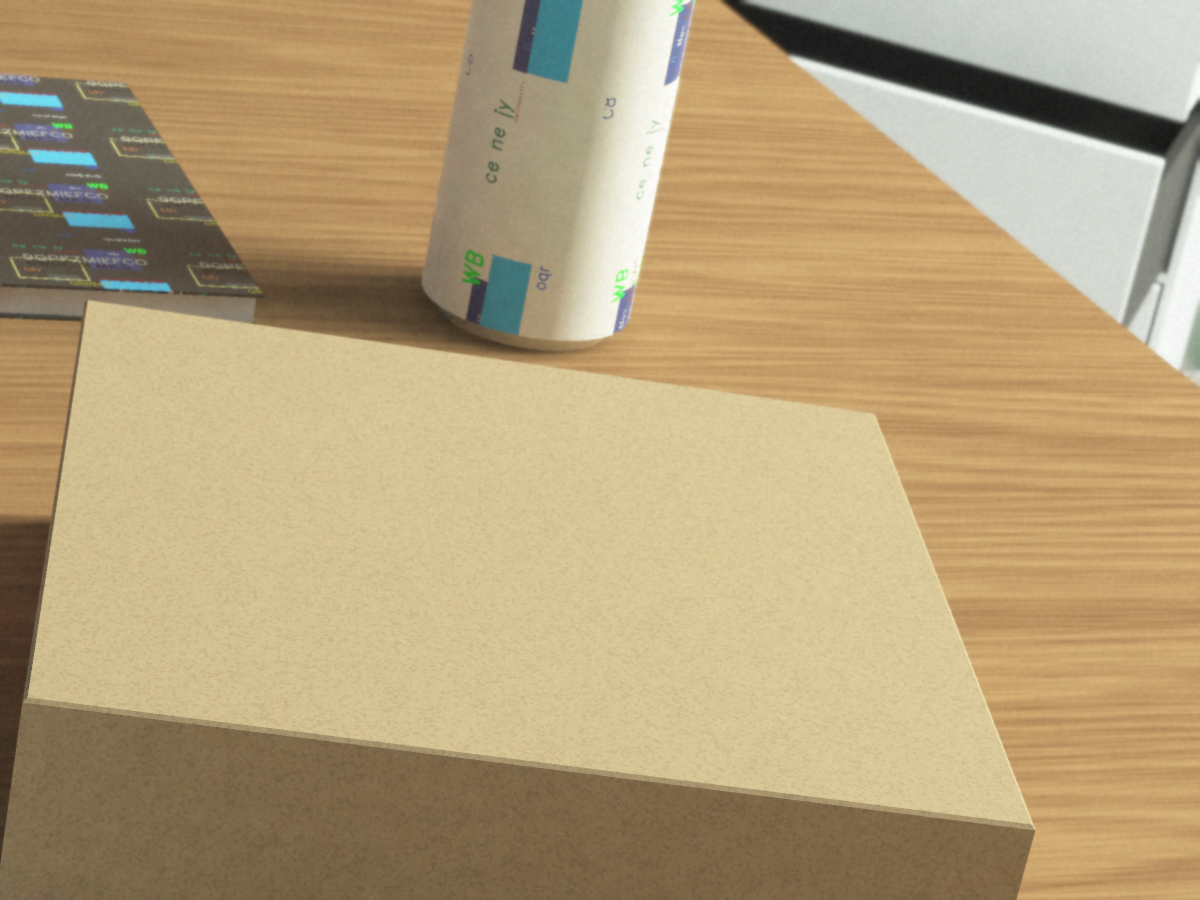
[INFO] the box at column 484, row 640 camera distance: 701 mm
[INFO] spatial distance pixel column 685, row 374 to the box at column 484, row 640: 332 mm
[INFO] pixel column 685, row 374 depth value: 1023 mm
[INFO] which farther pixel column 685, row 129 vs pixel column 685, row 571: Pixel column 685, row 129
